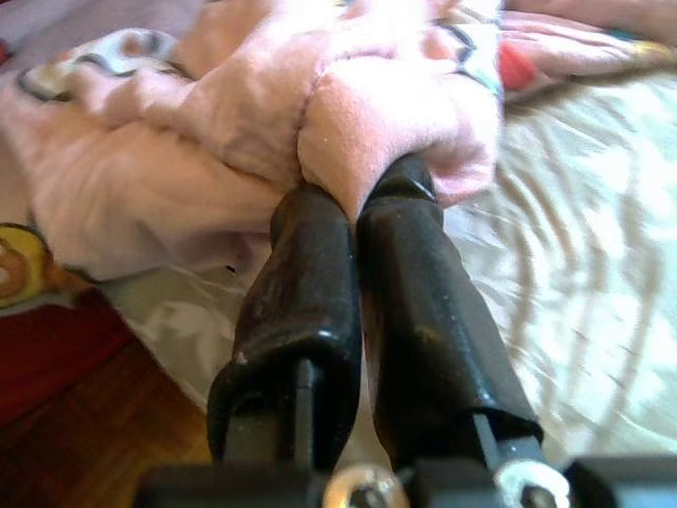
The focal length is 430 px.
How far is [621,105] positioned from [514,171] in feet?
0.544

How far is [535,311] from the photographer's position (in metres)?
0.346

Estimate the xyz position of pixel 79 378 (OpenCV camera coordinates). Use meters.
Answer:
(-0.487, 0.245, 0.808)

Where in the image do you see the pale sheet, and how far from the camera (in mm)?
(570, 265), 366 mm

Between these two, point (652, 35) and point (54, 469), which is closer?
point (652, 35)

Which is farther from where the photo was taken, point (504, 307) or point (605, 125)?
point (605, 125)

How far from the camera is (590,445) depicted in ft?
0.984

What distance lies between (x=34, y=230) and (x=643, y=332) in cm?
49.1

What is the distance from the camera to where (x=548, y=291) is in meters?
0.354

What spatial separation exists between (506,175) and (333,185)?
14.92 inches

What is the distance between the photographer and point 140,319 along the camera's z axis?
0.354m

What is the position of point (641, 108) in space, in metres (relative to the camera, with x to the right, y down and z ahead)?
(0.336, -0.155, 0.453)

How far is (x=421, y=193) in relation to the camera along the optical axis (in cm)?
7.2

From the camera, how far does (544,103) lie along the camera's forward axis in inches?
17.74

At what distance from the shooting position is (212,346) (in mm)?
329

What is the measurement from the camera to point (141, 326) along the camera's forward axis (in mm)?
355

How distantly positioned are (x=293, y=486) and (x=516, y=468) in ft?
0.120

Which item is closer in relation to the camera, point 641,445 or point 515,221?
point 641,445
